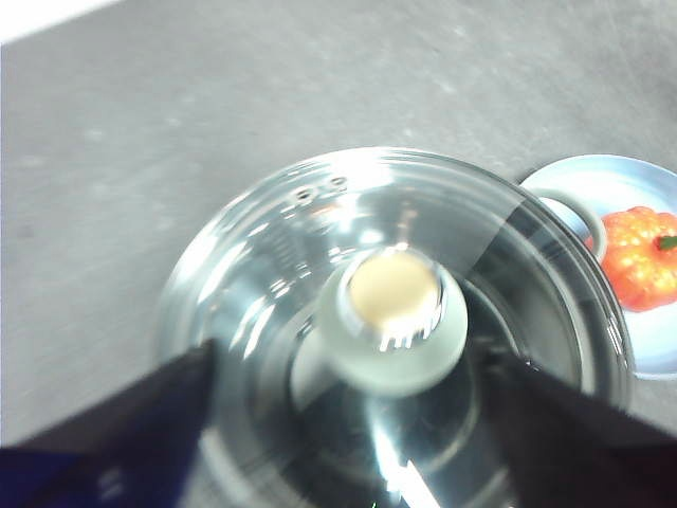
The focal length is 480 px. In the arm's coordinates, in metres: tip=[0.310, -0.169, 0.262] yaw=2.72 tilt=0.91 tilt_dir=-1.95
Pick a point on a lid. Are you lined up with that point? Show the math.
Lid: pixel (344, 285)
Going straight down, the gripper lands at: (364, 461)
Gap right in the picture ≈ -0.004 m
Gap up in the picture ≈ 0.051 m
Picture right, in the arm's axes = (cos(yaw), sin(yaw)) = (cos(2.72), sin(2.72)) = (-0.912, 0.409)
Picture up, in the arm's axes = (-sin(yaw), cos(yaw)) = (-0.409, -0.912)
Move = gap right × picture right + gap up × picture up = -0.004 × (-0.912, 0.409) + 0.051 × (-0.409, -0.912) = (-0.017, -0.048) m
Target = tip + move = (0.310, -0.169) + (-0.017, -0.048) = (0.293, -0.217) m
Distance to move = √((-0.017)² + (-0.048)²) = 0.051 m
Lined up (within 0.02 m)? 0.051 ≥ 0.02, so no
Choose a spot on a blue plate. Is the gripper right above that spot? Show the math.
Blue plate: pixel (611, 182)
Going straight down, the gripper lands at: (364, 461)
Gap right in the picture ≈ 0.238 m
Gap up in the picture ≈ 0.250 m
Picture right, in the arm's axes = (cos(yaw), sin(yaw)) = (cos(2.72), sin(2.72)) = (-0.912, 0.409)
Picture up, in the arm's axes = (-sin(yaw), cos(yaw)) = (-0.409, -0.912)
Move = gap right × picture right + gap up × picture up = 0.238 × (-0.912, 0.409) + 0.250 × (-0.409, -0.912) = (-0.319, -0.131) m
Target = tip + move = (0.310, -0.169) + (-0.319, -0.131) = (-0.009, -0.300) m
Distance to move = √((-0.319)² + (-0.131)²) = 0.345 m
Lined up (within 0.02 m)? 0.345 ≥ 0.02, so no
